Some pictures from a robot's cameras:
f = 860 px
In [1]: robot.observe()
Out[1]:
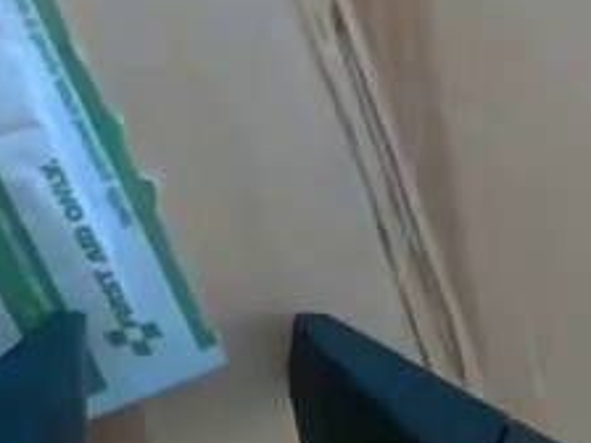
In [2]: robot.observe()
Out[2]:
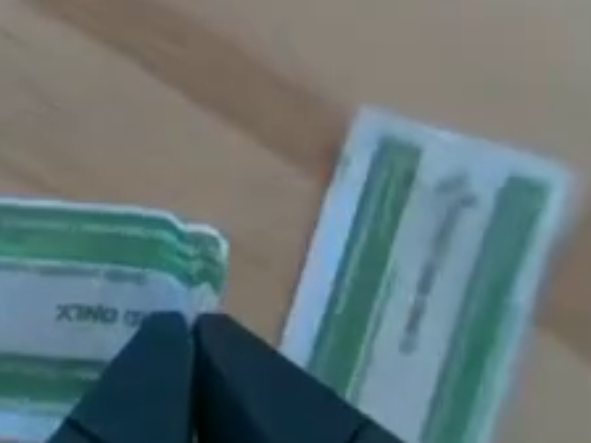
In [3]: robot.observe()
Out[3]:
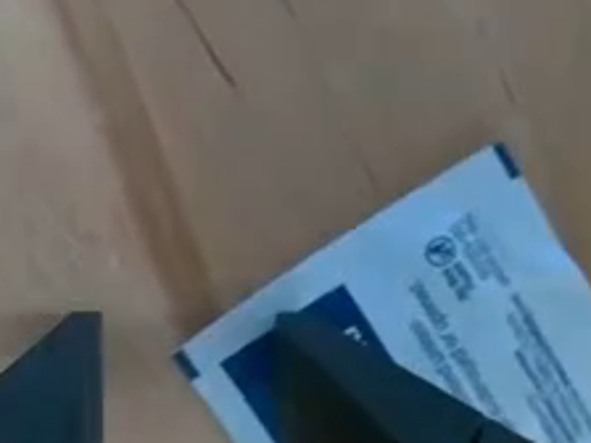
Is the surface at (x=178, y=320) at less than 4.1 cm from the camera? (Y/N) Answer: N
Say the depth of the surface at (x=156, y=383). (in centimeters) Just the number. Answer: 10.3
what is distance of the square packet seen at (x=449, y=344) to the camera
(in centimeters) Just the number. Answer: 10.8
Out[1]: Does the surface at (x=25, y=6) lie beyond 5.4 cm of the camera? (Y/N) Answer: Y
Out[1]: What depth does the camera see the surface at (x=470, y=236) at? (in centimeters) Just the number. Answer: 11.4
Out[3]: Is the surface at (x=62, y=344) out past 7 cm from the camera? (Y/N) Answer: Y
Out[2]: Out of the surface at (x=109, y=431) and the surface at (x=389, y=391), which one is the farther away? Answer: surface at (x=389, y=391)
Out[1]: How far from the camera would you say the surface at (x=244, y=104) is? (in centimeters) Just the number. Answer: 10.6
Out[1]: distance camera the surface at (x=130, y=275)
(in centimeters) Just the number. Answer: 10.7
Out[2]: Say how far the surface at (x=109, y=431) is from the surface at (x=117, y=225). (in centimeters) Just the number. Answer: 5.2
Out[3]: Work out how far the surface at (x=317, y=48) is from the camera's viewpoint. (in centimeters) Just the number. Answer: 9.7
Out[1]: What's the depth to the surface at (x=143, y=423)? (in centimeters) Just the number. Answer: 11.1
